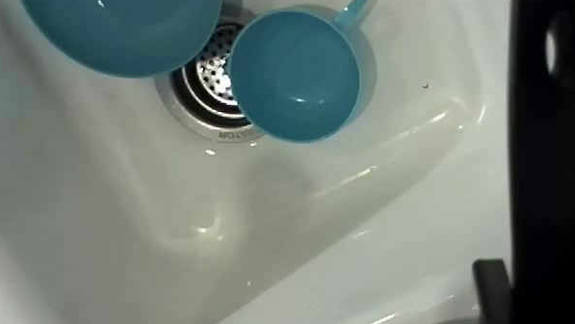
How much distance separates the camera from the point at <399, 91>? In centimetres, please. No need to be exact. approximately 59 cm
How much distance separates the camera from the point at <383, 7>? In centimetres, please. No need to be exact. approximately 57 cm
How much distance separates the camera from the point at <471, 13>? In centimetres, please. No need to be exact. approximately 54 cm
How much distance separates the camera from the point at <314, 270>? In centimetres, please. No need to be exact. approximately 55 cm
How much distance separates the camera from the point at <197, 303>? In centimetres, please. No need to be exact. approximately 59 cm
